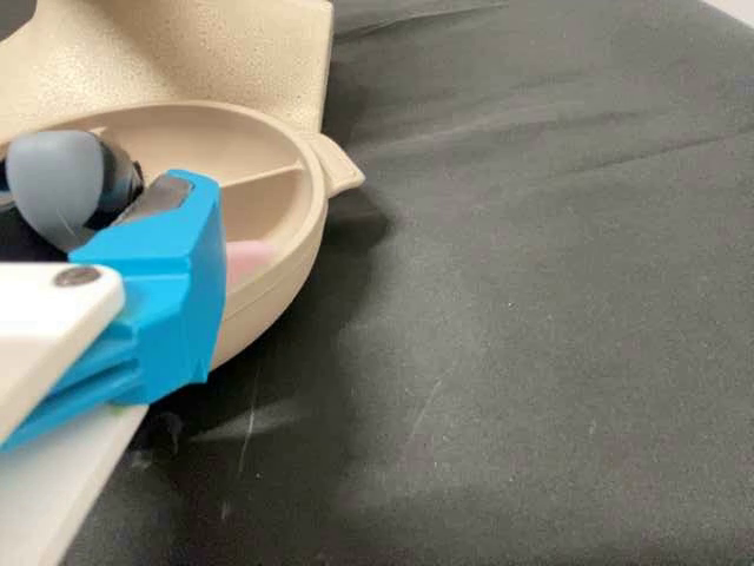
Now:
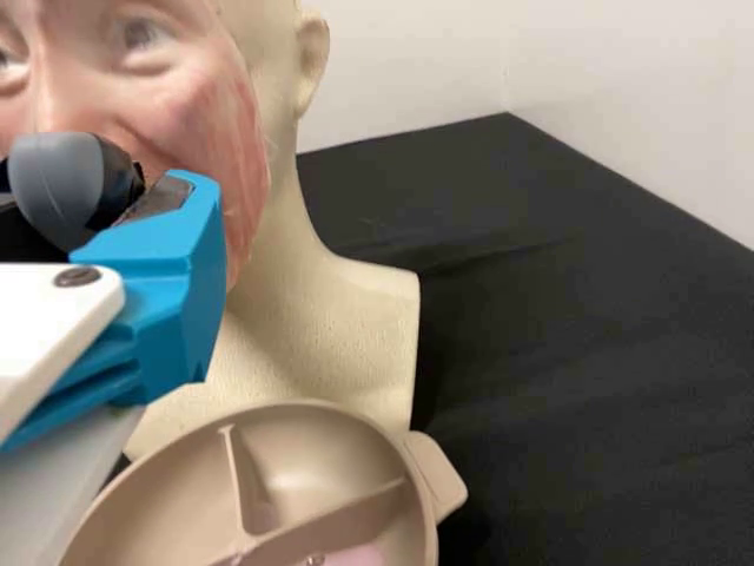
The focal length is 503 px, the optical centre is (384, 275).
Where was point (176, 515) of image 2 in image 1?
hidden
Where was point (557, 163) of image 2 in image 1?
out of view
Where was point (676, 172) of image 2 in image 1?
out of view
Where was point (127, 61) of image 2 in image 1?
out of view
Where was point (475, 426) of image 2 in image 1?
[391, 155]
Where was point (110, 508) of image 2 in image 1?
out of view
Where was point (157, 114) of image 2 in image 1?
out of view
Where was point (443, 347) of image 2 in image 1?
[367, 95]
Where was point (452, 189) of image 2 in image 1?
out of view
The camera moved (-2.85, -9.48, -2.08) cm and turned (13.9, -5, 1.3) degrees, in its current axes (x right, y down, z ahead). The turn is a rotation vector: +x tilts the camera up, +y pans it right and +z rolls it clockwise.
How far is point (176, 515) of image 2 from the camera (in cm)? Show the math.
In image 1: hidden, so can't triangulate
Depth by eye: about 28.7 cm
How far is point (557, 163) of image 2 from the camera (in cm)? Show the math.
In image 1: out of view, so can't triangulate
Depth by eye: about 68.6 cm
